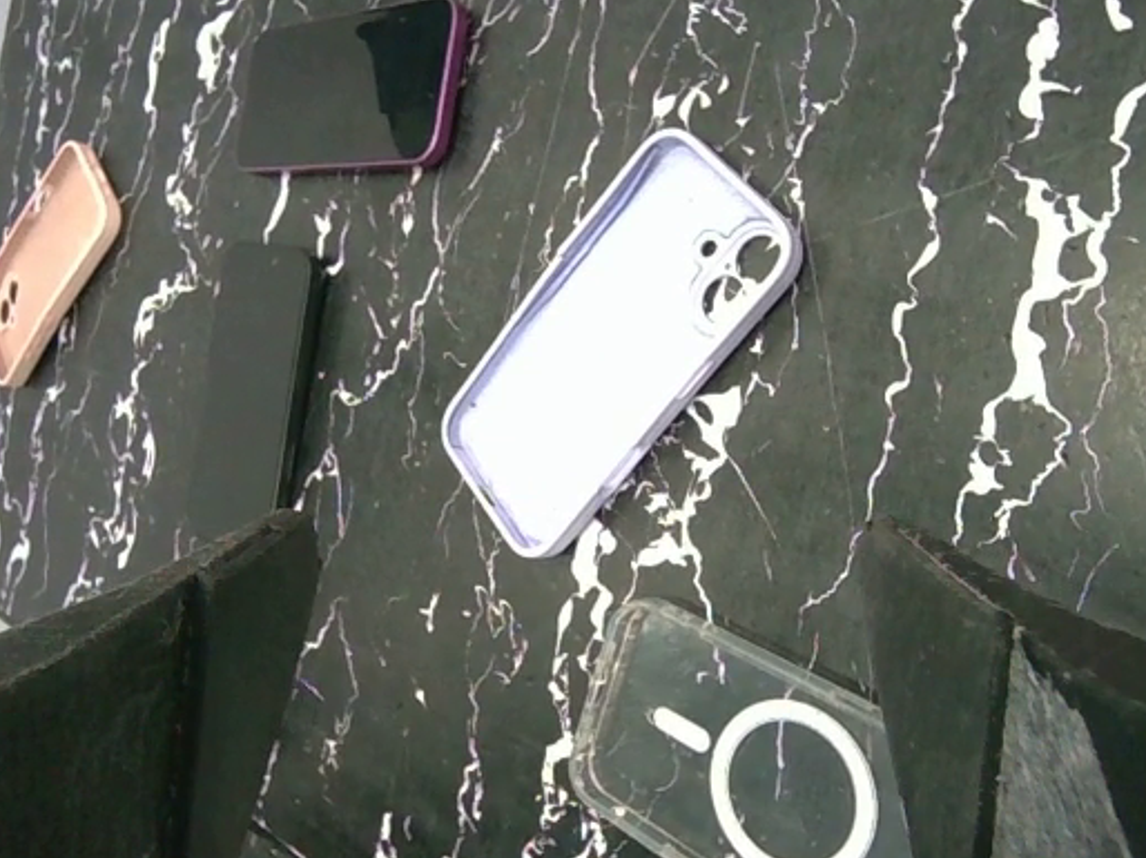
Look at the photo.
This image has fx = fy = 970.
To move the black phone away from the middle of the image, do I slide it left or right?
left
Moving sideways, through which edge could the black phone leave the frame only after the longer trip: right or left?
right
